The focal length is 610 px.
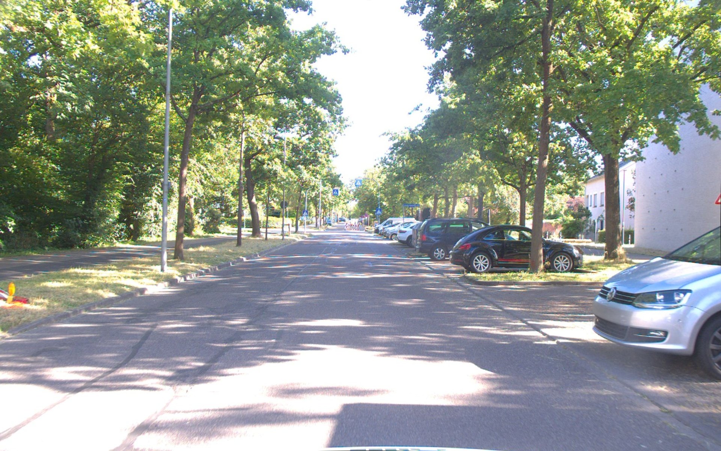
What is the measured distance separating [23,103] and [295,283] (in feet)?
47.9

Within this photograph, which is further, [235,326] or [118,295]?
[118,295]

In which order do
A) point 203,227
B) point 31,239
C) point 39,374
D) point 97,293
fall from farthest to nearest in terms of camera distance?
point 203,227, point 31,239, point 97,293, point 39,374

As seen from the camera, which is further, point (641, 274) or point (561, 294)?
point (561, 294)

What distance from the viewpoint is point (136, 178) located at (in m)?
36.0

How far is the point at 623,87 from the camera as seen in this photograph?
1366 centimetres

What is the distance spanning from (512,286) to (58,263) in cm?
1380

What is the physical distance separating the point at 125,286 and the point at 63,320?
12.6 feet

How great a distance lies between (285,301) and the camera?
466 inches

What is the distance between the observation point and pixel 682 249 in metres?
7.67

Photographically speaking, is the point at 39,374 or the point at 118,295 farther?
the point at 118,295

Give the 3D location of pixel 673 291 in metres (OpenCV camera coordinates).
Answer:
(3.16, 0.68, 6.24)

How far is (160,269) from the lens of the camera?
58.8 feet

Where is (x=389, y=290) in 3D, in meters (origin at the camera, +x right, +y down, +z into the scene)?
(0.52, 1.48, 13.69)

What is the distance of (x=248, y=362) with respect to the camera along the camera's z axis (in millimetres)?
6662

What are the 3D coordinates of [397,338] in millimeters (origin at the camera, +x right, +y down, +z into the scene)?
(414, 1476, 8062)

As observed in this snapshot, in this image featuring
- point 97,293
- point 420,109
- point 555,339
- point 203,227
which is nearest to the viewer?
point 555,339

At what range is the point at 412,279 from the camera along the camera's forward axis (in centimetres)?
1674

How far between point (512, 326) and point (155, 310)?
20.5ft

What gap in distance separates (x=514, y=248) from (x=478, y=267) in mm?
1241

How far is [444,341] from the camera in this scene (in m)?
7.94

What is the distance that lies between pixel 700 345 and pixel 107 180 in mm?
26895

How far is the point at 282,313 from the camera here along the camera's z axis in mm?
10204
